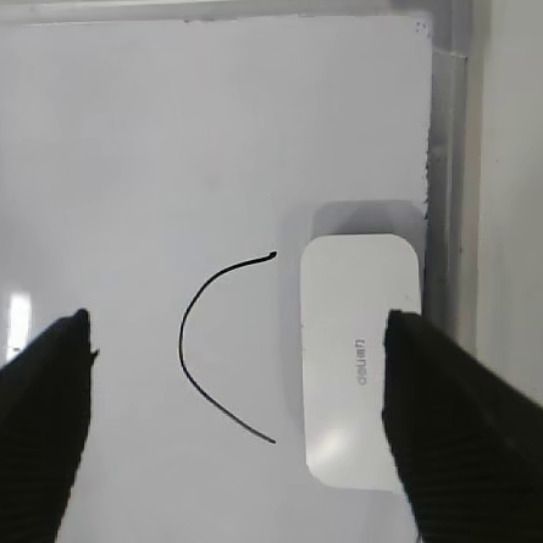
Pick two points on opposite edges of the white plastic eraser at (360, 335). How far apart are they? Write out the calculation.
True size ≈ 13.1 cm
Edges: (360, 236), (360, 488)
Apparent size = 488 - 236 = 252 px
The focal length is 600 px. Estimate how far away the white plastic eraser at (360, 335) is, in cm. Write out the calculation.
Distance from the camera = focal length * true size / apparent size = 600 * 13.1 / 252 = 31.2 cm
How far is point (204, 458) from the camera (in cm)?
35.5
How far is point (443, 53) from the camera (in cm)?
33.2
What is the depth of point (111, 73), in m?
0.373
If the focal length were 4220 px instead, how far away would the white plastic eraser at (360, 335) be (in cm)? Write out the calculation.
Distance from the camera = focal length * true size / apparent size = 4220 * 13.1 / 252 = 219.4 cm
